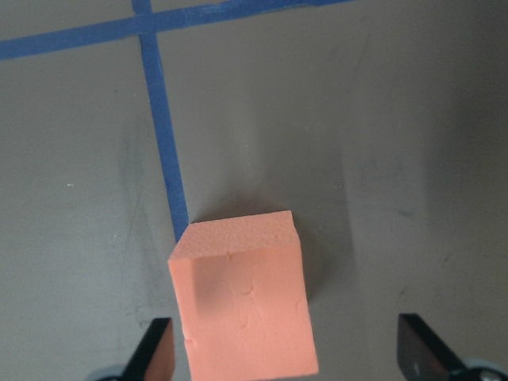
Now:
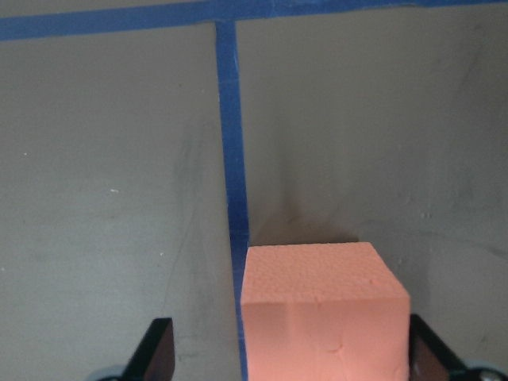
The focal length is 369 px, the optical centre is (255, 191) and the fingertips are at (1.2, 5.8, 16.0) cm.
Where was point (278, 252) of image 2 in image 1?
[212, 225]
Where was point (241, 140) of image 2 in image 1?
[172, 133]
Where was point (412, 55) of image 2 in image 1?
[309, 48]
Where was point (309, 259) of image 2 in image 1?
[235, 227]
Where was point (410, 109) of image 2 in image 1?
[313, 95]
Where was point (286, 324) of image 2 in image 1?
[205, 275]
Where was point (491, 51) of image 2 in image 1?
[378, 38]
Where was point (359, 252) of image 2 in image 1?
[277, 218]
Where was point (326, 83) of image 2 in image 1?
[239, 79]
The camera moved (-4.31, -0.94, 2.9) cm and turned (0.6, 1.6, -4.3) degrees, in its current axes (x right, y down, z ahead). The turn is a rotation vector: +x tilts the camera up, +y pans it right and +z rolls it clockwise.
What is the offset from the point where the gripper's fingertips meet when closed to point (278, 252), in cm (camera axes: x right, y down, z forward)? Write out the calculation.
In image 1: (212, 225)
Lens distortion: small
With the camera's turn undone = (212, 225) rotated by (-0.6, -1.6, 4.3) degrees = (199, 225)
Shift in x = 199 − 278 = -79 px
Pixels from centre = 199 − 255 = -56 px
Depth = (focal length × move right − pixels from centre × move ahead) / shift = (369 × (-4.31) − (-56) × 2.9) / (-79) = (-1590.39 − (-162.4)) / (-79) = -1427.99 / (-79) = 18.1 cm
Right of the camera = (x − centre x) × depth / focal length = (278 − 255) × 18.1 / 369 = 1.1 cm
Down from the camera = (y − centre y) × depth / focal length = (252 − 191) × 18.1 / 369 = 3.0 cm
Offset = (right, down, depth) − fingertips = (1.1, 3.0, 18.1) − (1.2, 5.8, 16.0) = (-0.1, -2.8, 2.1) cm
Is that point where the fingertips would close? no
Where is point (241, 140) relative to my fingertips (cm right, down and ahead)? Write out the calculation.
In image 1: (172, 133)
Lens distortion: small
With the camera's turn undone = (172, 133) rotated by (-0.6, -1.6, 4.3) degrees = (166, 130)
Shift in x = 166 − 241 = -75 px
Pixels from centre = 166 − 255 = -89 px
Depth = (focal length × move right − pixels from centre × move ahead) / shift = (369 × (-4.31) − (-89) × 2.9) / (-75) = (-1590.39 − (-258.1)) / (-75) = -1332.29 / (-75) = 17.8 cm
Right of the camera = (x − centre x) × depth / focal length = (241 − 255) × 17.8 / 369 = -0.7 cm
Down from the camera = (y − centre y) × depth / focal length = (140 − 191) × 17.8 / 369 = -2.5 cm
Offset = (right, down, depth) − fingertips = (-0.7, -2.5, 17.8) − (1.2, 5.8, 16.0) = (-1.9, -8.3, 1.8) cm
Is that point where the fingertips would close? no
